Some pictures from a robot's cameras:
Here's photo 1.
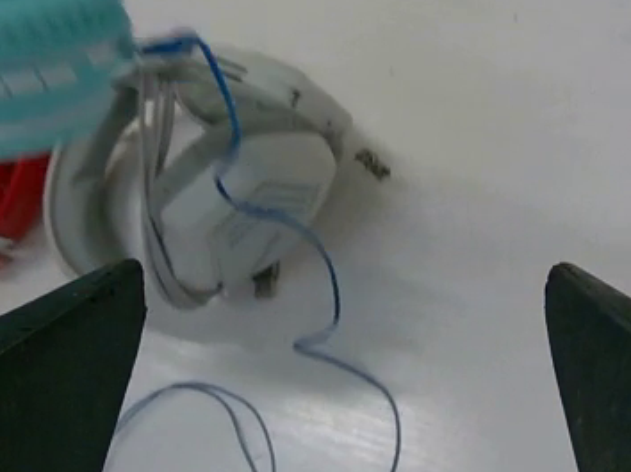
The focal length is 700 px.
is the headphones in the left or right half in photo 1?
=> left
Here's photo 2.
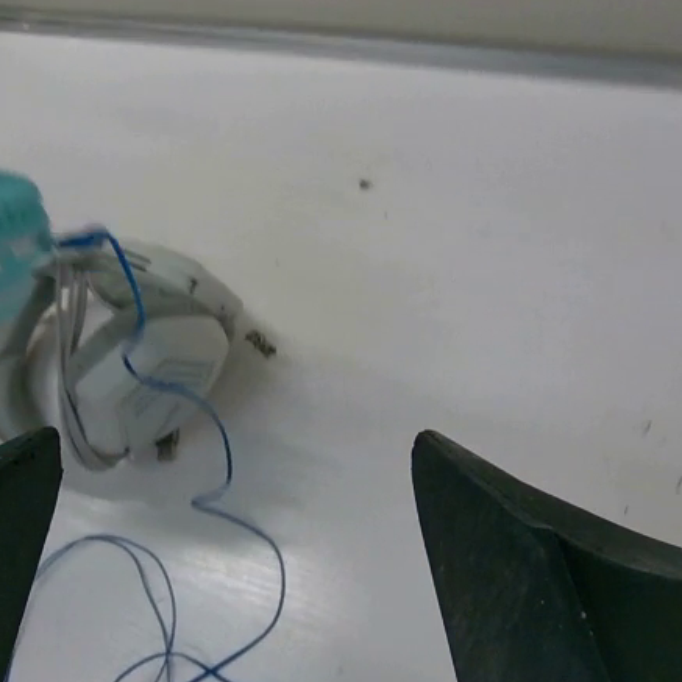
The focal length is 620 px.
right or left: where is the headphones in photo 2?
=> left
